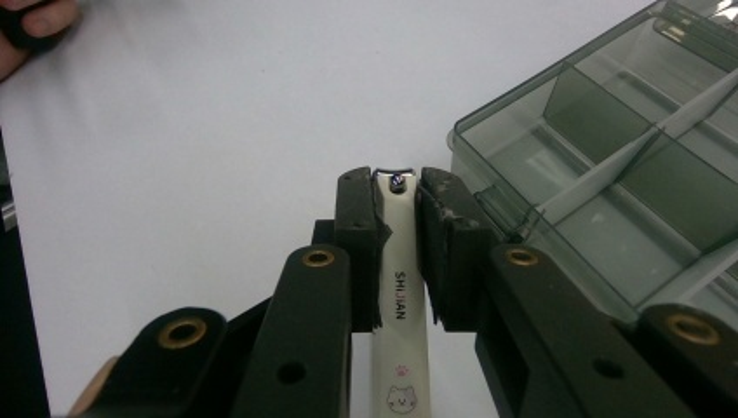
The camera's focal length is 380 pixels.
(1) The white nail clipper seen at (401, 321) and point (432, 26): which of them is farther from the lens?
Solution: point (432, 26)
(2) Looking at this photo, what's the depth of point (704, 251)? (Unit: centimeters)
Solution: 15.8 centimeters
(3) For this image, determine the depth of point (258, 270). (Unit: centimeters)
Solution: 18.4 centimeters
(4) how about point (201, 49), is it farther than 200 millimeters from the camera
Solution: yes
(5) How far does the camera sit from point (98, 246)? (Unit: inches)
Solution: 7.9 inches
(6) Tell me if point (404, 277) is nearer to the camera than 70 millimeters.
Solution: no
